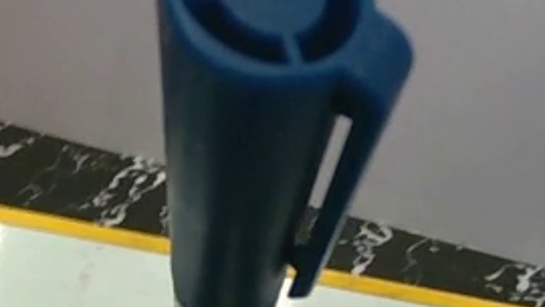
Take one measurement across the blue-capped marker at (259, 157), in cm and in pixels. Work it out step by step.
True span ≈ 1.5 cm
Endpoints: (168, 163), (371, 151)
Span in pixels = sqrt((371 - 168)^2 + (163 - 151)^2) = 203 px
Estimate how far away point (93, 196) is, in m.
0.68
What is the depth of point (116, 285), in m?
0.29
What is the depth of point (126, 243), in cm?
28.9
